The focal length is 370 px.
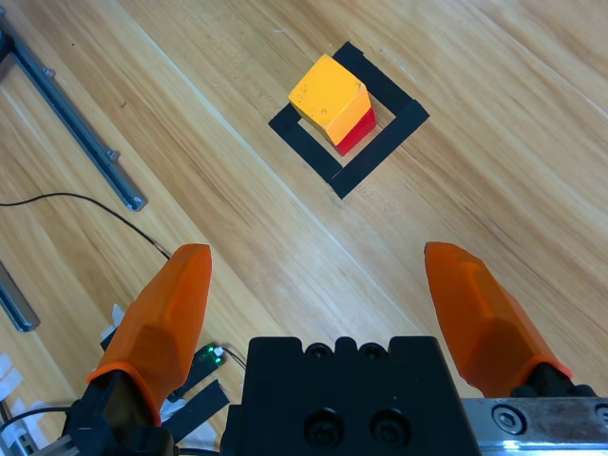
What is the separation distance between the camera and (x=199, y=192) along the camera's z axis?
14.38 inches

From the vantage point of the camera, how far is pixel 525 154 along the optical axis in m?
0.293

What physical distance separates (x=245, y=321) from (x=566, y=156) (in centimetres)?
30.1

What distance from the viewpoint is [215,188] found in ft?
1.186

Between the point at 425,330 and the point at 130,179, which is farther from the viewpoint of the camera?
the point at 130,179

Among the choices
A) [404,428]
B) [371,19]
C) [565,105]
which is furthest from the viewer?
[371,19]

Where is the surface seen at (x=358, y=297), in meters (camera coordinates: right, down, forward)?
(0.047, 0.053, 0.321)

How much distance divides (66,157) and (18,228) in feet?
0.337

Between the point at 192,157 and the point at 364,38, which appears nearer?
the point at 364,38

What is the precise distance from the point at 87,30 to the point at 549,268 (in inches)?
20.31

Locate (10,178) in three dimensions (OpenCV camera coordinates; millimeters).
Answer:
(-341, -67, 428)

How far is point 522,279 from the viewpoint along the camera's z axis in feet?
0.950

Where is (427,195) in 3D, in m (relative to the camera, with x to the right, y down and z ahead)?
(0.104, -0.034, 0.311)

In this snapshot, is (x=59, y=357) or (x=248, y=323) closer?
(x=248, y=323)

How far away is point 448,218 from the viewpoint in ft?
1.002

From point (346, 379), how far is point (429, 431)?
0.017 m

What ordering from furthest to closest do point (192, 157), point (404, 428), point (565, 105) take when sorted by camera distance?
point (192, 157) > point (565, 105) > point (404, 428)

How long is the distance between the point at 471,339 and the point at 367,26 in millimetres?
311

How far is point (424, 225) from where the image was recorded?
1.018ft

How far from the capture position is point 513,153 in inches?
11.62

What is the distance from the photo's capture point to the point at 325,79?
255 millimetres

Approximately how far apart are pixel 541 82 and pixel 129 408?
349mm

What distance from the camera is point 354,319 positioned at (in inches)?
12.64
